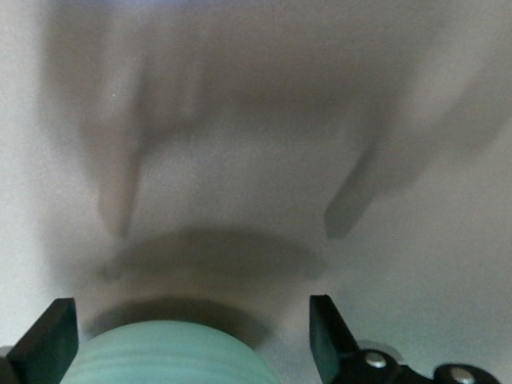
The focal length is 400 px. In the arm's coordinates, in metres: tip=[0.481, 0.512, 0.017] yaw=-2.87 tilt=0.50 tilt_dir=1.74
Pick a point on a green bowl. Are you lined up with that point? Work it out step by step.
Green bowl: pixel (178, 364)
Where the gripper would land: (199, 264)
Gap right in the picture ≈ -0.005 m
Gap up in the picture ≈ -0.011 m
Picture right, in the arm's axes = (cos(yaw), sin(yaw)) = (cos(-2.87), sin(-2.87)) = (-0.963, -0.268)
Picture up, in the arm's axes = (-sin(yaw), cos(yaw)) = (0.268, -0.963)
Move = gap right × picture right + gap up × picture up = -0.005 × (-0.963, -0.268) + (-0.011) × (0.268, -0.963) = (0.002, 0.012) m
New position = tip + move = (0.481, 0.512) + (0.002, 0.012) = (0.483, 0.524) m
Distance to move = √(0.002² + 0.012²) = 0.012 m
Lined up (within 0.02 m)? 0.012 < 0.02, so yes
